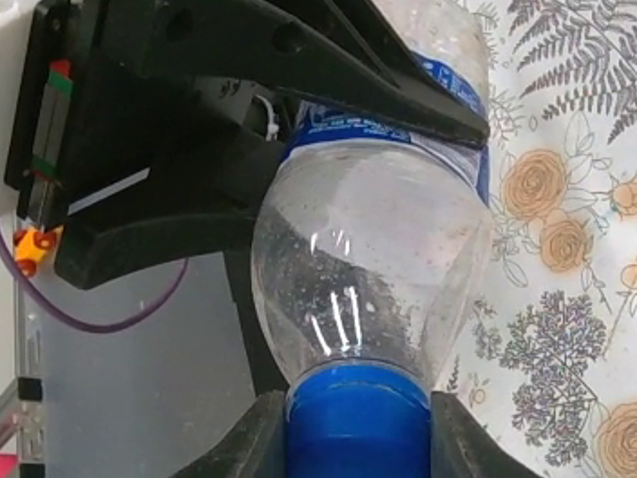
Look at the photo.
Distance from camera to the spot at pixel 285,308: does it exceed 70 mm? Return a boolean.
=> True
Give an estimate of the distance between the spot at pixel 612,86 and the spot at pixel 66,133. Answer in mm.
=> Approx. 280 mm.
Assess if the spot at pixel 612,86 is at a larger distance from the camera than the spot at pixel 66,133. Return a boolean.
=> True
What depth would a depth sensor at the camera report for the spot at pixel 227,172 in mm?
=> Approx. 227 mm.
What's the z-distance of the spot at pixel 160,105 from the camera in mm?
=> Approx. 203 mm.
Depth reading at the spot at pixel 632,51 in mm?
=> Approx. 353 mm.
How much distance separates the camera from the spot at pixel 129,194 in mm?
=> Approx. 201 mm.
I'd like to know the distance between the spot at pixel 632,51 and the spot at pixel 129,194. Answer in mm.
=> Approx. 270 mm.
